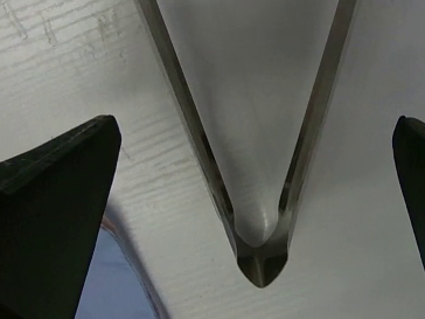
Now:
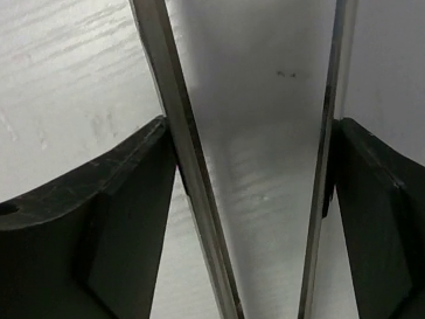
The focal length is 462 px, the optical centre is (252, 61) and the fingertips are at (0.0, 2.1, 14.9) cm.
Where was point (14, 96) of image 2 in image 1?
out of view
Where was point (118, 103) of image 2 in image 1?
[122, 3]
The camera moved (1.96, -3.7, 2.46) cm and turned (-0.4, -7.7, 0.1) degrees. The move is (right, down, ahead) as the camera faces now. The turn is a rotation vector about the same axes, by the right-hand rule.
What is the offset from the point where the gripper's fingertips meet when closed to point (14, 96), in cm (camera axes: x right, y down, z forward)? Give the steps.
Match in image 1: out of view, so can't triangulate
Depth by eye ≈ 15.5 cm
Right of the camera = (x − centre x) × depth ÷ focal length = (14 − 252) × 15.5 ÷ 462 = -8.0 cm
Down from the camera = (y − centre y) × depth ÷ focal length = (96 − 61) × 15.5 ÷ 462 = 1.2 cm
Offset = (right, down, depth) − fingertips = (-8.0, 1.2, 15.5) − (0.0, 2.1, 14.9) = (-8.0, -0.9, 0.6) cm
If I closed now, would that point be between the fingertips? no
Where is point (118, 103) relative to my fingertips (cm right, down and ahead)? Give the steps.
Match in image 1: (122, 3)
Lens distortion: small
With the camera's turn undone = (122, 3) rotated by (0.4, 7.7, -0.1) degrees = (187, 2)
Parallax in y = 2 − 103 = -101 px
Pixels from centre = 2 − 61 = -59 px
Depth = (focal length × move down − pixels from centre × move ahead) ÷ parallax = (462 × (-3.7) − (-59) × 2.46) ÷ (-101) = (-1709.4 − (-145.14)) ÷ (-101) = -1564.26 ÷ (-101) = 15.5 cm
Right of the camera = (x − centre x) × depth ÷ focal length = (118 − 252) × 15.5 ÷ 462 = -4.5 cm
Down from the camera = (y − centre y) × depth ÷ focal length = (103 − 61) × 15.5 ÷ 462 = 1.4 cm
Offset = (right, down, depth) − fingertips = (-4.5, 1.4, 15.5) − (0.0, 2.1, 14.9) = (-4.5, -0.7, 0.6) cm
If I closed now, would that point be between the fingertips? maybe
